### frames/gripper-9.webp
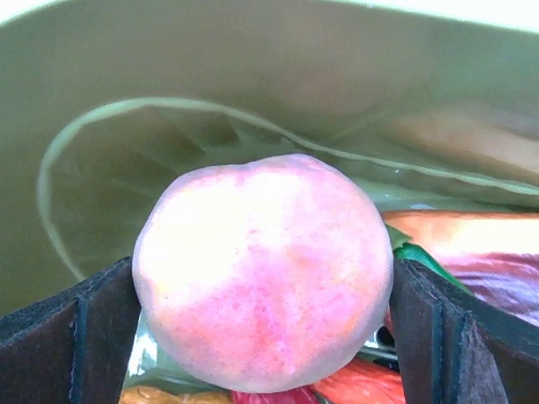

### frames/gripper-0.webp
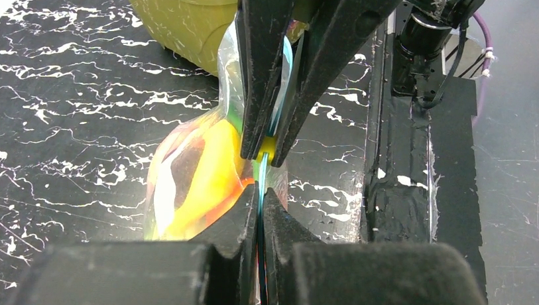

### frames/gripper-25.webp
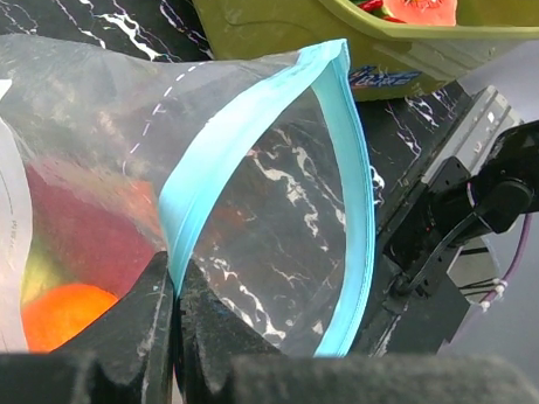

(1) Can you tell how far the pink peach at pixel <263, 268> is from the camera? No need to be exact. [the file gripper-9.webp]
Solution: 12 cm.
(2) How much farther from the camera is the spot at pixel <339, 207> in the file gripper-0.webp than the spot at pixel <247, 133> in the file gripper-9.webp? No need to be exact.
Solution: 19 cm.
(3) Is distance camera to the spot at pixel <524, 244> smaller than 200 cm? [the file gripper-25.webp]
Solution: Yes.
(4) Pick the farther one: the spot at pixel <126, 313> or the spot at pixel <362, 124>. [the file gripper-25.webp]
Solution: The spot at pixel <362, 124>.
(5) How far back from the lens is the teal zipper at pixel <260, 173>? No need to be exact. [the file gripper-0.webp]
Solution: 14 cm.
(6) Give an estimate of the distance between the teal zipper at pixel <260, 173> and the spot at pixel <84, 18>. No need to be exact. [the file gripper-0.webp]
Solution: 58 cm.
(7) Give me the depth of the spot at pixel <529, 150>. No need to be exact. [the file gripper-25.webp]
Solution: 50 cm.
